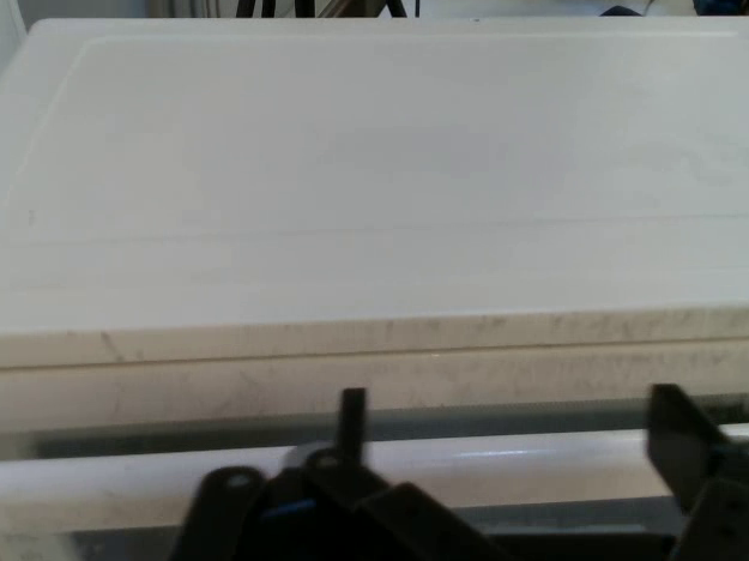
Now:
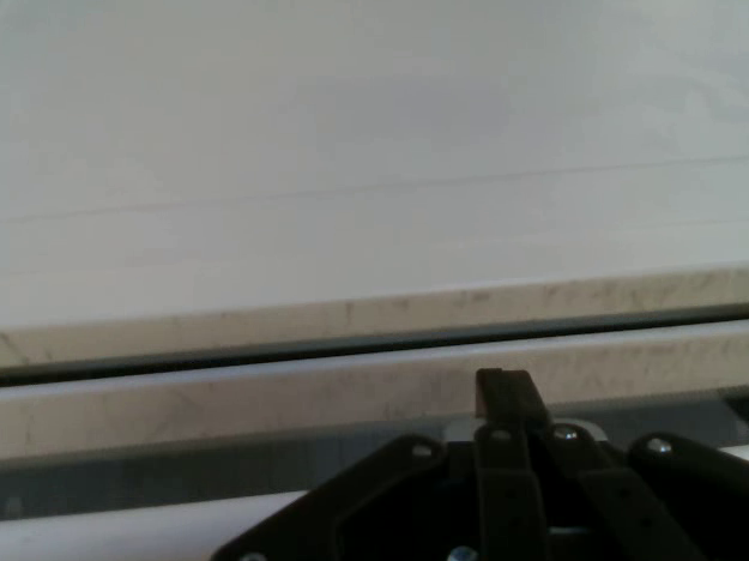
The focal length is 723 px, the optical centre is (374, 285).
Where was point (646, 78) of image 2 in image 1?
[641, 145]
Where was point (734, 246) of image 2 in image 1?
[710, 289]
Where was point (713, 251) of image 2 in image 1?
[692, 293]
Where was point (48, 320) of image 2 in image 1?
[143, 325]
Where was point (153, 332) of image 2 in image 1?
[227, 339]
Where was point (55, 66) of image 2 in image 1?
[130, 112]
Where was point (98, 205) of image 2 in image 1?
[177, 233]
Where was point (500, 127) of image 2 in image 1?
[515, 182]
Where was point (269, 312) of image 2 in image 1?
[323, 326]
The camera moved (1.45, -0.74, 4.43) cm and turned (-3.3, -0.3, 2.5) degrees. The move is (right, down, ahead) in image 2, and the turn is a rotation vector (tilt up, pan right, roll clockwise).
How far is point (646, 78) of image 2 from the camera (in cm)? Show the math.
In image 1: (641, 145)
Lens distortion: small
With the camera's turn undone = (641, 145) rotated by (3.3, 0.3, -2.5) degrees = (642, 89)
Disparity in y = 89 - 78 = 11 px
Pixels from centre = 89 - 285 = -196 px
Depth = (focal length * move down - pixels from centre * move ahead) / disparity = (723 * (-0.74) - (-196) * 4.43) / 11 = (-535.02 - (-868.28)) / 11 = 333.26 / 11 = 30.3 cm
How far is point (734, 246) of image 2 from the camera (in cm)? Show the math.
In image 1: (710, 289)
Lens distortion: small
With the camera's turn undone = (710, 289) rotated by (3.3, 0.3, -2.5) degrees = (714, 232)
Disparity in x = 714 - 734 = -20 px
Pixels from centre = 714 - 374 = 340 px
Depth = (focal length * move right - pixels from centre * move ahead) / disparity = (723 * 1.45 - 340 * 4.43) / (-20) = (1048.35 - 1506.2) / (-20) = -457.85 / (-20) = 22.9 cm
